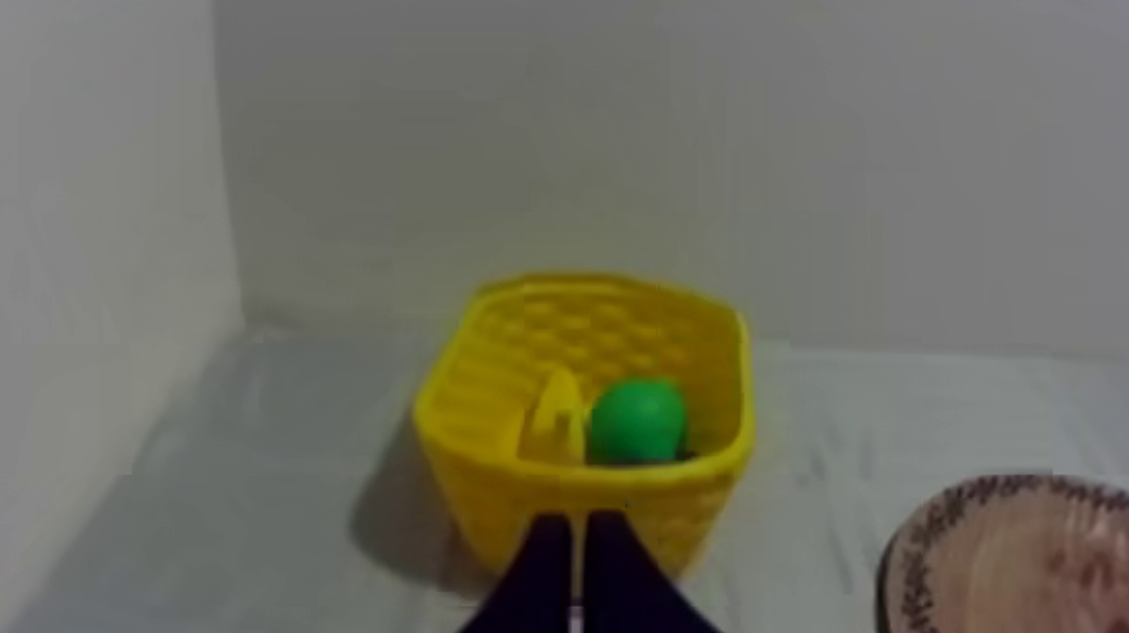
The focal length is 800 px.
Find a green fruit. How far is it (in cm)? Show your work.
Position in the image: (636, 422)
Edge pixels: (589, 422), (687, 422)
Size in the image = 687 - 589 = 98 px
Real size: about 6.8 cm
Distance from the camera = focal length * real size / size in the image = 800 * 6.8 / 98 = 55.5 cm
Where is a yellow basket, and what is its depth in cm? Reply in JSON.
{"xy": [484, 391], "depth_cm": 56.3}
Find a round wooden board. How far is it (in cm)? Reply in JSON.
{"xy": [1082, 605], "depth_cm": 43.4}
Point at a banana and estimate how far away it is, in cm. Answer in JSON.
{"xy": [554, 420], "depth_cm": 56.3}
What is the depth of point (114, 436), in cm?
54.7
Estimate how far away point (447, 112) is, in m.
0.69
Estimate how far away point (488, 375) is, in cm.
56.7
